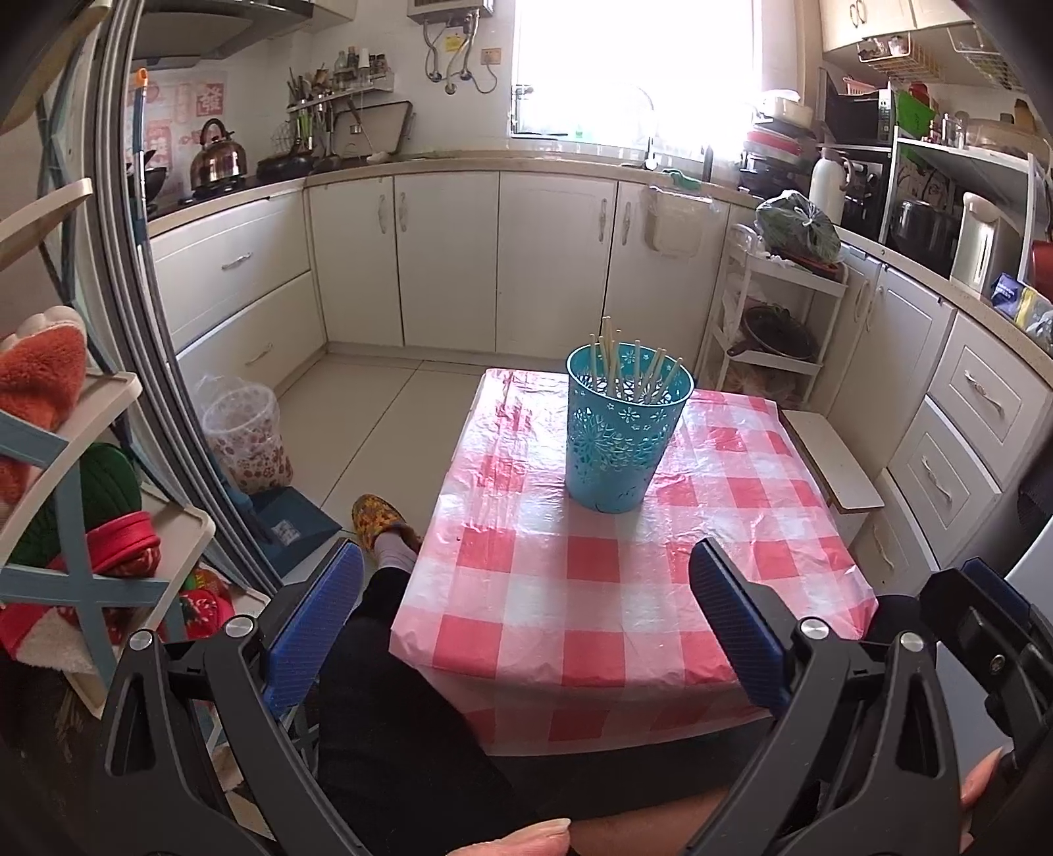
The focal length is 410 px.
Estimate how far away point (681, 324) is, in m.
1.306
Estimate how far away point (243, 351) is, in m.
1.078
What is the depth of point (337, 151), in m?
1.389
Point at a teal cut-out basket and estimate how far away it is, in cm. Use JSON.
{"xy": [616, 441], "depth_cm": 38.5}
